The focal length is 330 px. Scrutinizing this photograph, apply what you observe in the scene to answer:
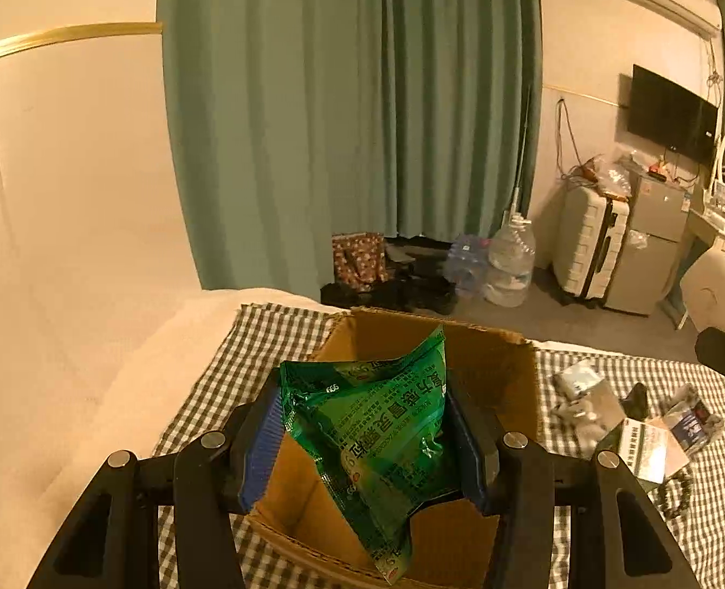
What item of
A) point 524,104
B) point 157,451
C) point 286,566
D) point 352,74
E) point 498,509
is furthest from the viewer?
point 524,104

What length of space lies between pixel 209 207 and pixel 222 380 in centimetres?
44.4

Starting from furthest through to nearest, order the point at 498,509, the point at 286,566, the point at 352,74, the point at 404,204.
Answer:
1. the point at 404,204
2. the point at 352,74
3. the point at 286,566
4. the point at 498,509

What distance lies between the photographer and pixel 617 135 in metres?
1.33

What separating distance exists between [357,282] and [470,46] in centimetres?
148.9

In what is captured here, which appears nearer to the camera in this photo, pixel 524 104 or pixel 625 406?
pixel 625 406

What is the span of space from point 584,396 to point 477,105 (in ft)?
5.81

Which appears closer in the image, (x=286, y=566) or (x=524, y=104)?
(x=286, y=566)

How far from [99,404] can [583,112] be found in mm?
2268

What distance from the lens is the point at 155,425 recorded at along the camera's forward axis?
386mm

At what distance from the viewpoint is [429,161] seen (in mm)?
1873

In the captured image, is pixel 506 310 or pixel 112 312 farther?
pixel 506 310

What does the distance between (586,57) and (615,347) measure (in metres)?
1.59

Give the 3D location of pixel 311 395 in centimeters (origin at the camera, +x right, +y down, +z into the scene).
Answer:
(-1.7, 3.3, 10.5)

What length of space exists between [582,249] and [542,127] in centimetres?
72.5

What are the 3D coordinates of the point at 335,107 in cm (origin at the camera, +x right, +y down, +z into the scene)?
(-11.0, -77.0, 121.8)

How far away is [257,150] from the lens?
0.80m

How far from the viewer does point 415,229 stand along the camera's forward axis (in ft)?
7.04

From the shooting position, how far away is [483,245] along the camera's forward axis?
1.70m

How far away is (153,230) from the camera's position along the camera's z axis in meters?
0.47

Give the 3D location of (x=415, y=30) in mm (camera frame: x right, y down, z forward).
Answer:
(304, -1509, 1449)

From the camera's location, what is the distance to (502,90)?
1.52 meters

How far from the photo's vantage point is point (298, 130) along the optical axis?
0.94m
